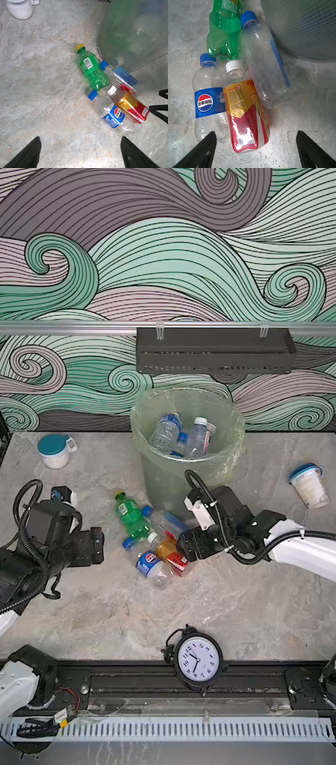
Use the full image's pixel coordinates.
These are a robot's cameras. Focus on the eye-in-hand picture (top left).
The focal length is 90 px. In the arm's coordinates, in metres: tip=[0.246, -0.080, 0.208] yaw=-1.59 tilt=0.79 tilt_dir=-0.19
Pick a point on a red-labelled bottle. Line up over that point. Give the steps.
Red-labelled bottle: at (131, 108)
Where the gripper would land: (68, 126)
Error right in the picture ≈ 0.180 m
Error up in the picture ≈ 0.046 m
Picture right, in the arm's axes = (cos(yaw), sin(yaw)) = (cos(-1.59), sin(-1.59)) = (-0.019, -1.000)
Picture up, in the arm's axes = (-sin(yaw), cos(yaw)) = (1.000, -0.019)
Move = error right × picture right + error up × picture up = 0.180 × (-0.019, -1.000) + 0.046 × (1.000, -0.019) = (0.043, -0.181) m
New position = tip + move = (0.246, -0.080) + (0.043, -0.181) = (0.289, -0.261) m
Distance to move = √(0.043² + (-0.181)²) = 0.186 m
Already lined up (within 0.02 m)? 0.186 ≥ 0.02, so no
